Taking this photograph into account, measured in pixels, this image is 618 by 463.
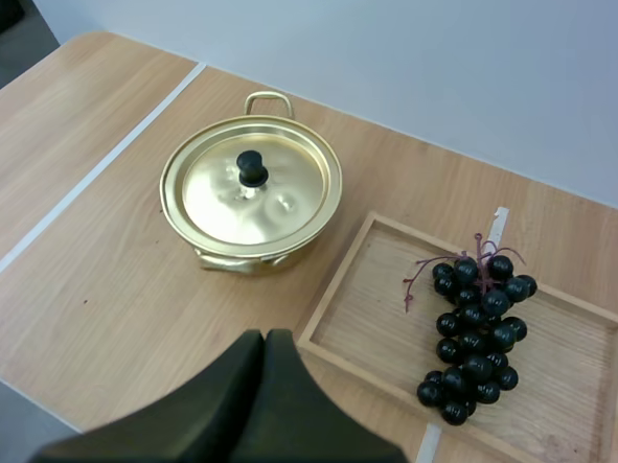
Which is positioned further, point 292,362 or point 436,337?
point 436,337

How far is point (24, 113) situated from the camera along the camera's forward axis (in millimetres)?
538

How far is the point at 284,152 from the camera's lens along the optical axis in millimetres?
406

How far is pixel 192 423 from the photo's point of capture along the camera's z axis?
2.40 inches

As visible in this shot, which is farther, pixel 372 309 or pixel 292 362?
pixel 372 309

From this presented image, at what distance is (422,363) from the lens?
13.95 inches

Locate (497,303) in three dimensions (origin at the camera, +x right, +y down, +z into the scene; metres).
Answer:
(0.150, 0.058, 0.320)

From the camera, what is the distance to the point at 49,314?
0.389 m

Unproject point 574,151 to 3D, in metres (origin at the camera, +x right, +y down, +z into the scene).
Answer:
(0.282, -0.085, 0.425)

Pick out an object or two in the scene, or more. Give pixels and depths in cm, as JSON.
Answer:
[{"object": "lidded pot", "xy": [252, 186], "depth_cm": 37.2}, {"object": "grapes", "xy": [476, 327], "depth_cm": 33.1}, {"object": "wooden tray", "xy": [570, 401], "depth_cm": 33.6}]

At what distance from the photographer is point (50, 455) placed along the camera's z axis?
1.73 inches

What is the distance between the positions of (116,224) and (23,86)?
29.7 cm

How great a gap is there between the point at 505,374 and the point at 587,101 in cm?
26.8

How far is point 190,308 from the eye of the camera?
0.391 m

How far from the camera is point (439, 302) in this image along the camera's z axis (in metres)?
0.384

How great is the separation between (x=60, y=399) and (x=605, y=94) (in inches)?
21.98

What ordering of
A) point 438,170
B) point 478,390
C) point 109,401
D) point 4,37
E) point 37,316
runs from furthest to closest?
point 4,37 > point 438,170 > point 37,316 > point 109,401 > point 478,390

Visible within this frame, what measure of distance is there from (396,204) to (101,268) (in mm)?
322
